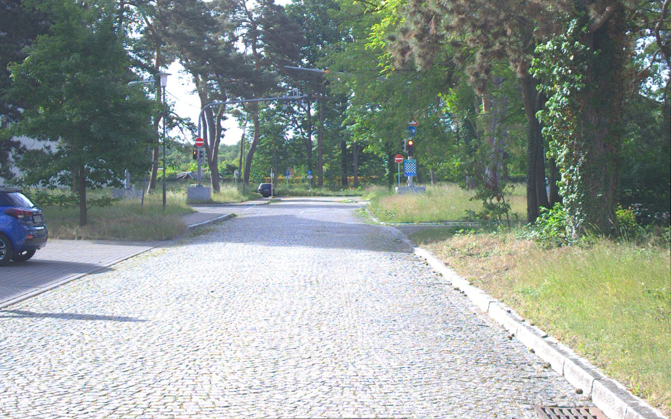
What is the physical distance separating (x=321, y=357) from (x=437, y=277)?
905 centimetres

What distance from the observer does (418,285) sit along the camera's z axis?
1758 cm

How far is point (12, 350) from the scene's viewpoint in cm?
1096

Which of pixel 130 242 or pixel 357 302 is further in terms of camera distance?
pixel 130 242

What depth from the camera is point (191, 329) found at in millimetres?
12119

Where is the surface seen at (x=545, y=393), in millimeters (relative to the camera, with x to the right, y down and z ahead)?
(1591, 1402, 8984)

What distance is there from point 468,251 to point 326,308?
306 inches

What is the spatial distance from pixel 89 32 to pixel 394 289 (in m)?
20.2

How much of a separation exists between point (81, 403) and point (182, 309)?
5.71m

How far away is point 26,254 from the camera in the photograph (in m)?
23.4

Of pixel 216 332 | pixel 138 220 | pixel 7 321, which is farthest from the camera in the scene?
pixel 138 220

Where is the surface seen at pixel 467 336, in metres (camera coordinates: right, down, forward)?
(1.34, 1.30, 11.99)

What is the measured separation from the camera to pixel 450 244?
24.5m

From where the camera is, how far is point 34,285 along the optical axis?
18.3 m

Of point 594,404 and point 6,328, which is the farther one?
point 6,328

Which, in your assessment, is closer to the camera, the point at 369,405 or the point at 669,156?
the point at 369,405

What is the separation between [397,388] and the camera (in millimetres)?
8817

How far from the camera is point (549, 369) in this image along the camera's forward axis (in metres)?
10.1

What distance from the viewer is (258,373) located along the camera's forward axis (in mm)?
9405

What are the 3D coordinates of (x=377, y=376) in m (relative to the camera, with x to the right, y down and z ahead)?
(0.35, 1.33, 9.41)

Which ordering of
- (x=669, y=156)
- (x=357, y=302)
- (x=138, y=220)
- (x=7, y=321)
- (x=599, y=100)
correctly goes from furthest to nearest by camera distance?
(x=138, y=220) > (x=669, y=156) > (x=599, y=100) > (x=357, y=302) > (x=7, y=321)

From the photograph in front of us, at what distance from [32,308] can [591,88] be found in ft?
30.7

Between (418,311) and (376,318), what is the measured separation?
108cm
